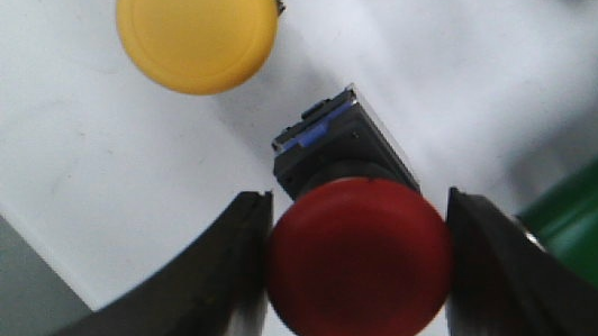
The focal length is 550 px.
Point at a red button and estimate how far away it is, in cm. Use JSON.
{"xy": [361, 250], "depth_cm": 11.0}
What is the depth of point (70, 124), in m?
0.205
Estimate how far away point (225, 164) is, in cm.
21.7
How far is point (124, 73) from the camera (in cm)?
20.5
